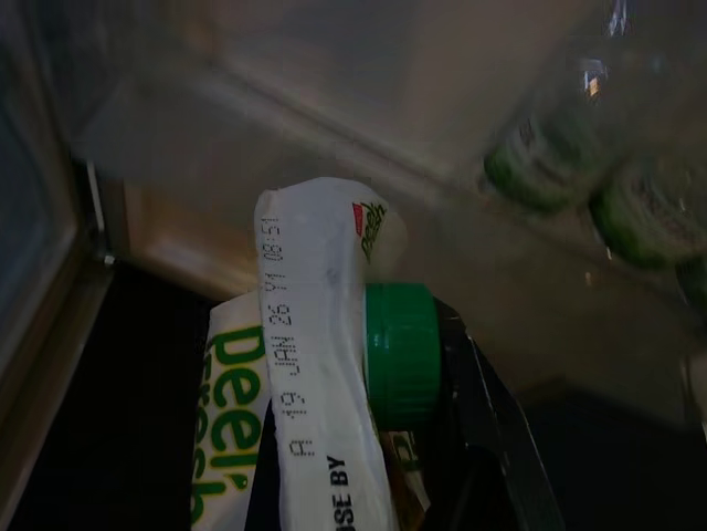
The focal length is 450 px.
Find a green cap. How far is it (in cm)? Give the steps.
Pixel: (403, 360)
Edges: (402, 283), (402, 429)
Size in the image = 429 - 283 = 146 px
Real size ≈ 2.5 cm
Depth = focal length × real size / size in the image = 450 × 2.5 / 146 = 7.7 cm
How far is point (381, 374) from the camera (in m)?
0.07
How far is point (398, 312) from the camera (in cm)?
7.6
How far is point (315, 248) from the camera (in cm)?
8.0
